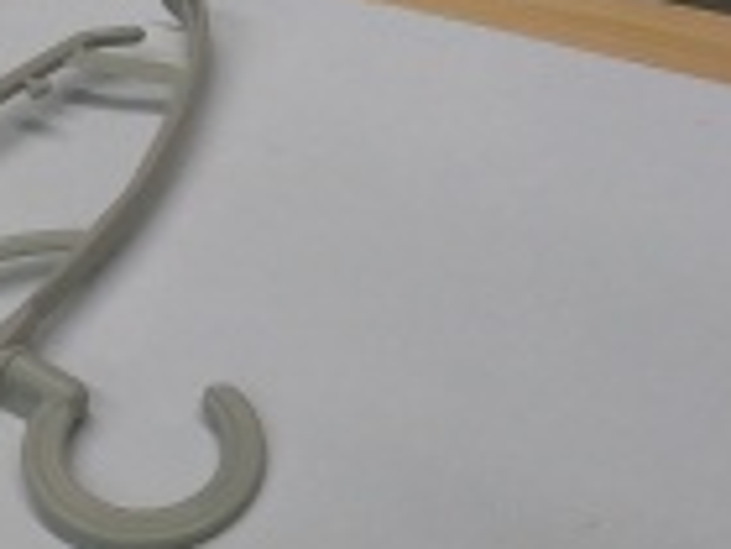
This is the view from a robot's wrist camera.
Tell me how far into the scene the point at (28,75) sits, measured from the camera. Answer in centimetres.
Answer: 42.0 centimetres
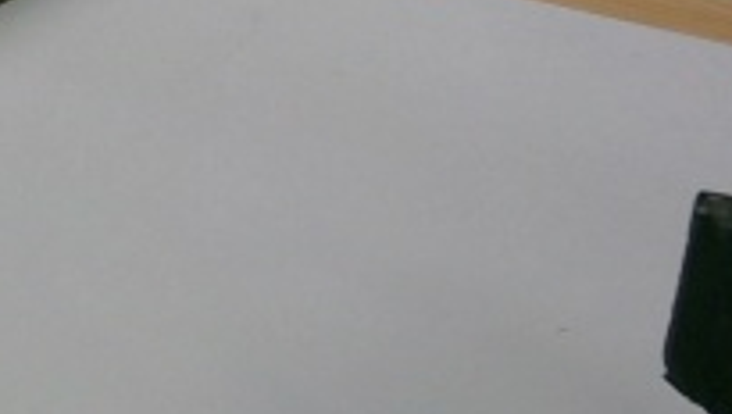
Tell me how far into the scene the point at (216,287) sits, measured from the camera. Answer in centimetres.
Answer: 29.8 centimetres
